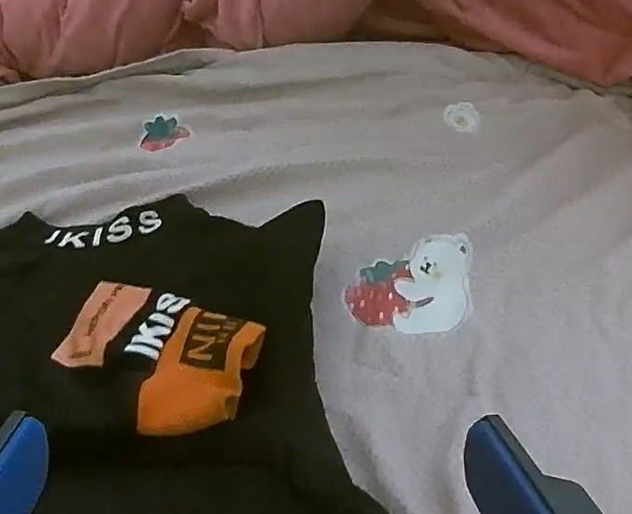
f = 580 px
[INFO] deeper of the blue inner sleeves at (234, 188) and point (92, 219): Not in the image
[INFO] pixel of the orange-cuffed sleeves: (196, 372)
